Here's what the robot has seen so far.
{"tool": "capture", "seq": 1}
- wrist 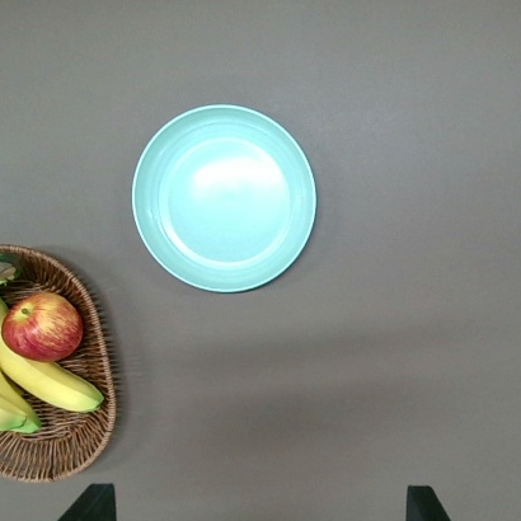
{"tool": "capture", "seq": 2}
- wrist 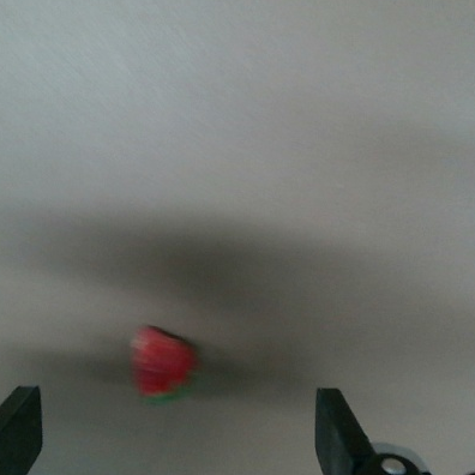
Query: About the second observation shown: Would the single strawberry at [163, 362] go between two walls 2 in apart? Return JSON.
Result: {"estimate": true}
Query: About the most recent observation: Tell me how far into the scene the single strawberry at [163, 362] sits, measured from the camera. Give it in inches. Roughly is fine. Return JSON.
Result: {"estimate_in": 9}
